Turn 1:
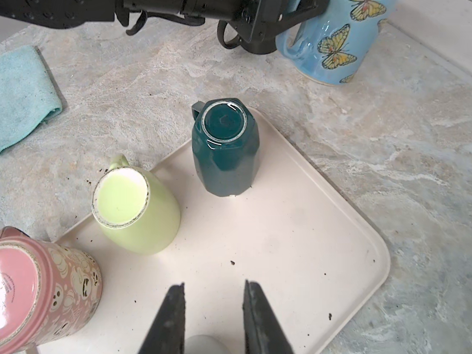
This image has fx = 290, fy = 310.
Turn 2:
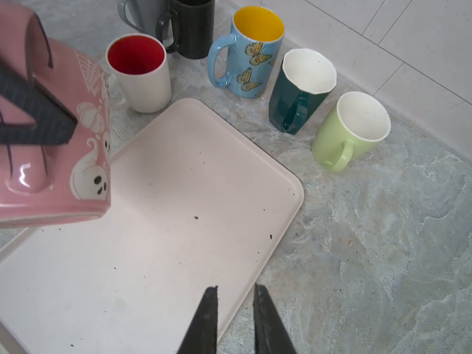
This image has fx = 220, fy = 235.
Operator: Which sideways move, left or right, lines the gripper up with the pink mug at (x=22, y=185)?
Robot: Left.
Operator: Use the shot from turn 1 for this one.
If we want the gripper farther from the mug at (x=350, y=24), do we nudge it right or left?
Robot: Left.
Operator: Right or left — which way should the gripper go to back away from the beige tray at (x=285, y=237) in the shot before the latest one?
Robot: Left.
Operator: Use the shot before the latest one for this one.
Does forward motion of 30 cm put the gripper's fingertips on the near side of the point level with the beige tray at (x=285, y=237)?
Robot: No.
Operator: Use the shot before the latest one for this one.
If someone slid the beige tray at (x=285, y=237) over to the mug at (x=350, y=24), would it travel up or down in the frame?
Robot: Up.
